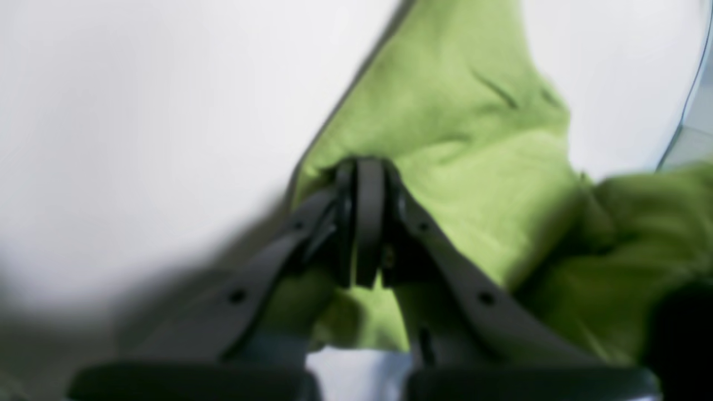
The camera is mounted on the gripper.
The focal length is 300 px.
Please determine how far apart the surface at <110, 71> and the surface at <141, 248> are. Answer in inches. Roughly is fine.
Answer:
2 in.
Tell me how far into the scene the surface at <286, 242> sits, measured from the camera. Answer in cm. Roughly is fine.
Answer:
8 cm.
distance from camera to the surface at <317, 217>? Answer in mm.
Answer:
90 mm.
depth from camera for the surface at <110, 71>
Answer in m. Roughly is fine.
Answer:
0.08 m.
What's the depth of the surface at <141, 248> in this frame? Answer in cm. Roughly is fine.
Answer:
10 cm.
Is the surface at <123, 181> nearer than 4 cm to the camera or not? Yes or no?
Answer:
No.
